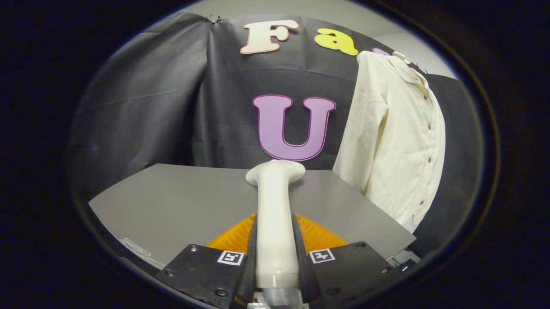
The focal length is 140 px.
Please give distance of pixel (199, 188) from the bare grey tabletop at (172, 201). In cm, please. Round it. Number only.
6
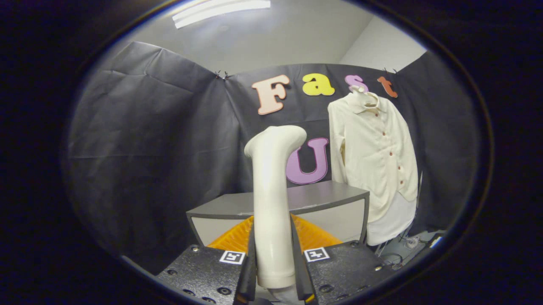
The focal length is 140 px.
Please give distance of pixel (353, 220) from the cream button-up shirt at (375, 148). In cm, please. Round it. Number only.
34
